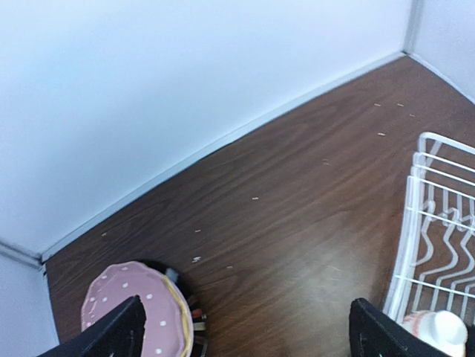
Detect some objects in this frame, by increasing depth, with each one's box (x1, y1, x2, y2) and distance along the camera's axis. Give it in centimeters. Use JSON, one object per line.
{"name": "pink round cushion", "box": [82, 261, 193, 357], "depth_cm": 28.2}
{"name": "white wire dish rack", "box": [384, 132, 475, 325], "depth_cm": 29.8}

